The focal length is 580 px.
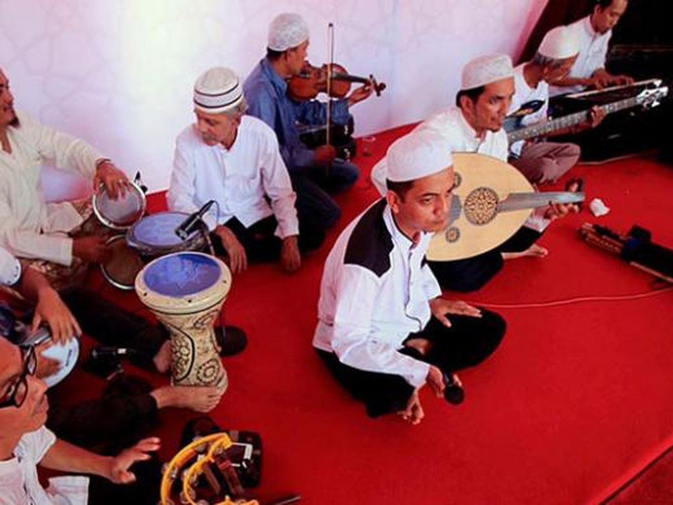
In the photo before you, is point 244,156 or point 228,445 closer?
point 228,445

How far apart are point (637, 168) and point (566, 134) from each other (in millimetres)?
611

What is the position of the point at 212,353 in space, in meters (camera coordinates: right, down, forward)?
(-0.47, 0.39, 2.23)

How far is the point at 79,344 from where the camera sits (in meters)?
2.32

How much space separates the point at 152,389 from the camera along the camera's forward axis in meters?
2.29

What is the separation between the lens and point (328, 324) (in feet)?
7.62

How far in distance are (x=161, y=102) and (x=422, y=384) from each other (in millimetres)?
2547

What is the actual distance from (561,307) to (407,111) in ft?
8.53

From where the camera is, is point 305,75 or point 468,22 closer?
point 305,75

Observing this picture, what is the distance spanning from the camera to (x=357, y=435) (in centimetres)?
222

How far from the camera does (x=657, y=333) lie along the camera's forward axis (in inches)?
108

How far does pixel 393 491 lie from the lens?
202 cm

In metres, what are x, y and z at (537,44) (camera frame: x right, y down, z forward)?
(1.75, -1.81, 5.07)

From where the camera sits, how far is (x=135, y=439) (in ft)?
6.65

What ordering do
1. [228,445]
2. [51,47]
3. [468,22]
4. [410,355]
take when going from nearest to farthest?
1. [228,445]
2. [410,355]
3. [51,47]
4. [468,22]

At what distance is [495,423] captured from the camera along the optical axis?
227 cm

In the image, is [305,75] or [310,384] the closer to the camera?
[310,384]

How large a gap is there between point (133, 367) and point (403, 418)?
115cm

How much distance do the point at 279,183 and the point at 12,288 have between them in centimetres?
133

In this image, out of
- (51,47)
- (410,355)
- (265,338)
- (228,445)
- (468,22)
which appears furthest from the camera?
(468,22)

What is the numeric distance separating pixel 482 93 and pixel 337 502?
6.22 ft

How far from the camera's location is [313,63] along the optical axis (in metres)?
4.13

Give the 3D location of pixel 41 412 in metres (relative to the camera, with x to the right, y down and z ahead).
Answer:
(-0.66, 0.36, 1.31)
